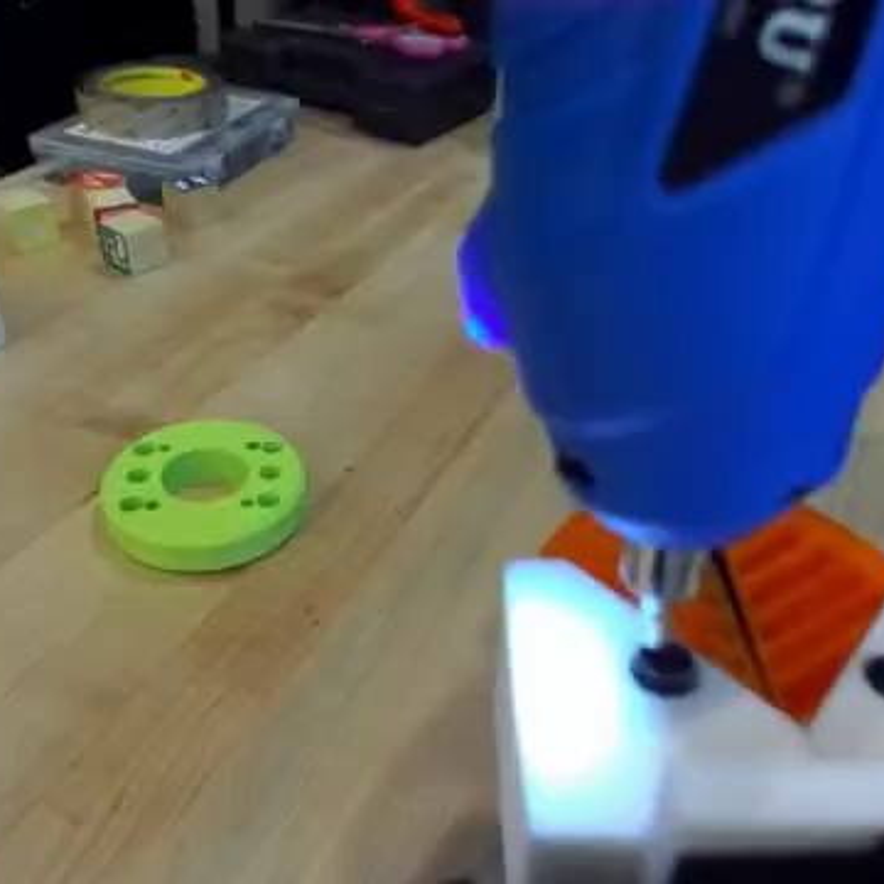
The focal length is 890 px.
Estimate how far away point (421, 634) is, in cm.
36.2
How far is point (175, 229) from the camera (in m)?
0.64
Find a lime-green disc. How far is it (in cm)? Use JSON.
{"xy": [207, 482], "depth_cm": 41.9}
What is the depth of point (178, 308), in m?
0.55
